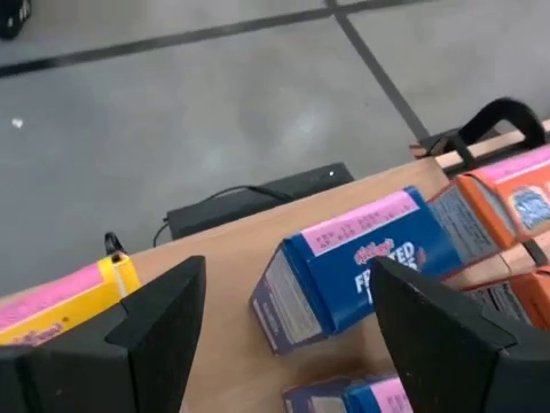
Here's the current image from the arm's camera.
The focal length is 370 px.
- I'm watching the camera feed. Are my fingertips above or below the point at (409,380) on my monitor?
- Above
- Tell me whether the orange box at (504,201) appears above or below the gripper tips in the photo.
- Above
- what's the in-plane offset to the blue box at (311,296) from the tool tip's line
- Right: 1.0 centimeters, down: 2.7 centimeters
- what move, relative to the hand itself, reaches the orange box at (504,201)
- Right: 10.3 centimeters, up: 0.1 centimeters, forward: 6.4 centimeters
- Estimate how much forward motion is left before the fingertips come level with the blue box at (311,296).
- 3.0 centimeters
